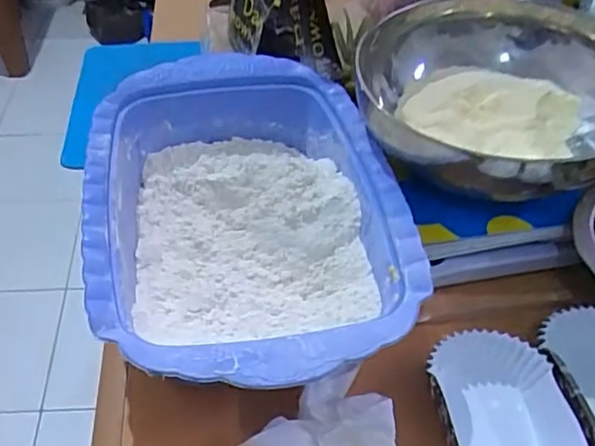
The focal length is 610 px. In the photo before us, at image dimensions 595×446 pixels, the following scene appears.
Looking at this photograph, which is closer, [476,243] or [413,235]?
[413,235]

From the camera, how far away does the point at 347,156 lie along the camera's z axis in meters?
0.389

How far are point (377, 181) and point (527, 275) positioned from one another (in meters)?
0.119

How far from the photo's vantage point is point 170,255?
373 millimetres

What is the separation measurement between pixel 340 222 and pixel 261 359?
0.424 ft

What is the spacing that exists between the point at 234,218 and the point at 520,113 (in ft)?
0.661

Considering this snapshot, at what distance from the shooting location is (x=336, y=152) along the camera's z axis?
0.406 meters

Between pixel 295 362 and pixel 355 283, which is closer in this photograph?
pixel 295 362

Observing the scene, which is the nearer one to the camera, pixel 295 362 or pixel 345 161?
pixel 295 362

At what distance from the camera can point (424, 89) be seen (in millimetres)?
432

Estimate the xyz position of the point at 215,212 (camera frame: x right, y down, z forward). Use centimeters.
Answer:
(-5.5, -0.7, 40.2)

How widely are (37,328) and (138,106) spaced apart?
109.3cm

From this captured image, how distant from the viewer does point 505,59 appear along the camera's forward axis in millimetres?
410

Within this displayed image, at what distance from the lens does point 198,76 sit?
0.432 m

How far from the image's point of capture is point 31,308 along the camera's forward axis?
1328mm

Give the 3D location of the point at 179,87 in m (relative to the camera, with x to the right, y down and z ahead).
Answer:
(-0.085, -0.097, 0.431)

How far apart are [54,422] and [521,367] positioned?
100.2 cm

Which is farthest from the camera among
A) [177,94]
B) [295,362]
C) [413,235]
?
[177,94]

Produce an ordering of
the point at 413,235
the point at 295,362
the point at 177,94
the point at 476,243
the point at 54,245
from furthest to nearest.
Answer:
the point at 54,245 → the point at 177,94 → the point at 476,243 → the point at 413,235 → the point at 295,362

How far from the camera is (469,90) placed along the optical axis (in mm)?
423

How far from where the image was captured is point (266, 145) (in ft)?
1.493

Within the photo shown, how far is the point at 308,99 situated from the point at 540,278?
0.197m

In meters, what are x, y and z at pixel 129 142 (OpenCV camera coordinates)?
(-0.118, -0.056, 0.416)
